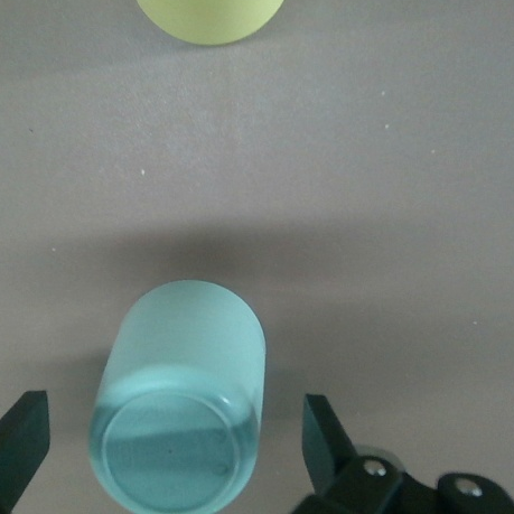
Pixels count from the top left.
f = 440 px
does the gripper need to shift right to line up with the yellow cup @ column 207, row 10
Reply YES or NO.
YES
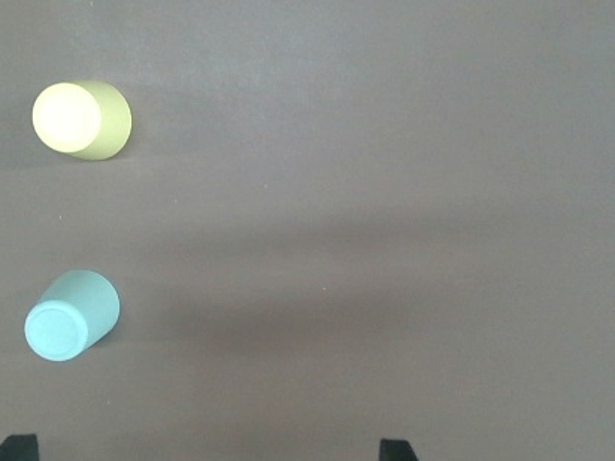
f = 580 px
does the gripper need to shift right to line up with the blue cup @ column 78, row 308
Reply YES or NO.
NO
